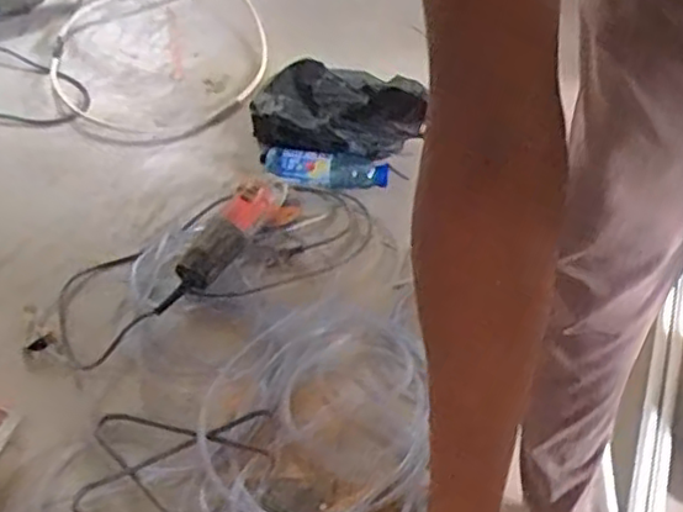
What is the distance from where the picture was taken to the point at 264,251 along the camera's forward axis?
124.7 centimetres

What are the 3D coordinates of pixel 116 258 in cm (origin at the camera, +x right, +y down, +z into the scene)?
(-34.9, 0.4, 127.7)

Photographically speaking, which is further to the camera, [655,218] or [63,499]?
[63,499]

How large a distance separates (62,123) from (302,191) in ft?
1.814

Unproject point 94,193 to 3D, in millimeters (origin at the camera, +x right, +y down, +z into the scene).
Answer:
(-423, -110, 1413)

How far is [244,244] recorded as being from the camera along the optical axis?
124.0cm

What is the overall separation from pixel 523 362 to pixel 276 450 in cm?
62.6

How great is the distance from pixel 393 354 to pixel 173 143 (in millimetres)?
687

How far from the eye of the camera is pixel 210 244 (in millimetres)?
1214

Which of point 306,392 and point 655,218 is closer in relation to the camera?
point 655,218

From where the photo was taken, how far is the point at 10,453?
1.018m

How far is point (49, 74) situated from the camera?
1.683m

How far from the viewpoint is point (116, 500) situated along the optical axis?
0.964 m

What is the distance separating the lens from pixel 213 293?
3.879 feet

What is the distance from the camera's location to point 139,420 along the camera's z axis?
1.053 metres

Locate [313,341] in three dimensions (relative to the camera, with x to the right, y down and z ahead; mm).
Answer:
(-35, 124, 1123)

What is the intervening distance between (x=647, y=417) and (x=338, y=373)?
43.4 cm

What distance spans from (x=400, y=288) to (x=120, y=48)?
95.4 cm

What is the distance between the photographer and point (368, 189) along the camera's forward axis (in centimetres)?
135.6

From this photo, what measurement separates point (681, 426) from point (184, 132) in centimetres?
106.9
